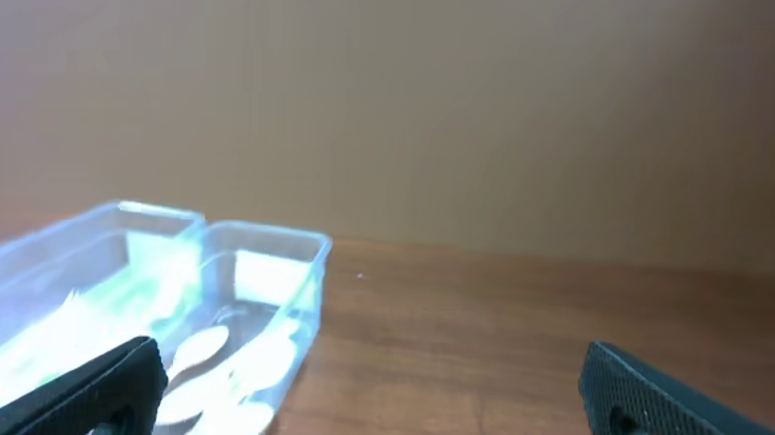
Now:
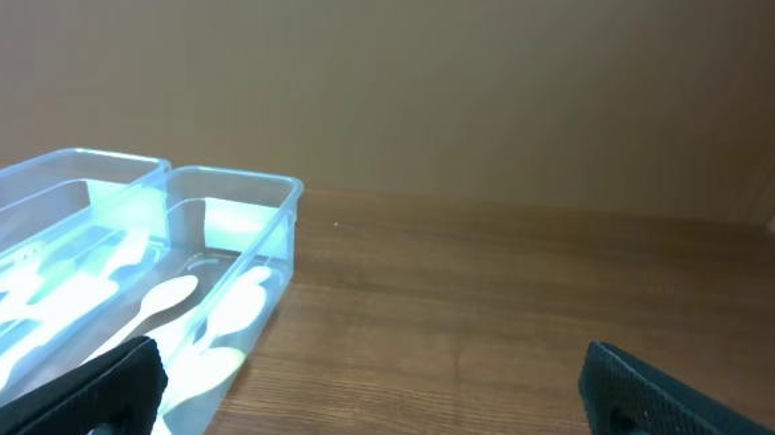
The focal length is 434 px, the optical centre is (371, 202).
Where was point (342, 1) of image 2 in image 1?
[369, 66]
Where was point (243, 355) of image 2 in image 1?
[273, 411]
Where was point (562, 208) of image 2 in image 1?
[581, 261]
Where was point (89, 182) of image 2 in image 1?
[130, 235]
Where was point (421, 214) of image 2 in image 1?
[442, 267]
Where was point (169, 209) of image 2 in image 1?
[204, 263]
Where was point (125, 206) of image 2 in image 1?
[166, 261]
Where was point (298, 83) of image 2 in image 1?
[325, 139]
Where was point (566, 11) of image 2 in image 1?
[580, 76]
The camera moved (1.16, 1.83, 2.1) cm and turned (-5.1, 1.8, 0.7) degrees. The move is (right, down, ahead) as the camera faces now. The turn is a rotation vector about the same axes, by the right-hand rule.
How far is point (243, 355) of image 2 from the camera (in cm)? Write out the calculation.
Same point in image 1: (273, 411)
Lens distortion: small
Without the rotation = (273, 411) rotated by (5.1, -1.8, -0.7) degrees = (265, 368)
Parallax in x = 265 − 243 = 22 px
Pixels from centre = 265 − 371 = -106 px
Depth = (focal length × move right − pixels from centre × move ahead) / parallax = (434 × 1.16 − (-106) × 2.1) / 22 = (503.44 − (-222.6)) / 22 = 726.04 / 22 = 33.0 cm
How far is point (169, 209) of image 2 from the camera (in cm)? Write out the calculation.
Same point in image 1: (204, 263)
Lens distortion: small
Without the rotation = (204, 263) rotated by (5.1, -1.8, -0.7) degrees = (190, 227)
Parallax in x = 190 − 169 = 21 px
Pixels from centre = 190 − 371 = -181 px
Depth = (focal length × move right − pixels from centre × move ahead) / parallax = (434 × 1.16 − (-181) × 2.1) / 21 = (503.44 − (-380.1)) / 21 = 883.54 / 21 = 42.1 cm
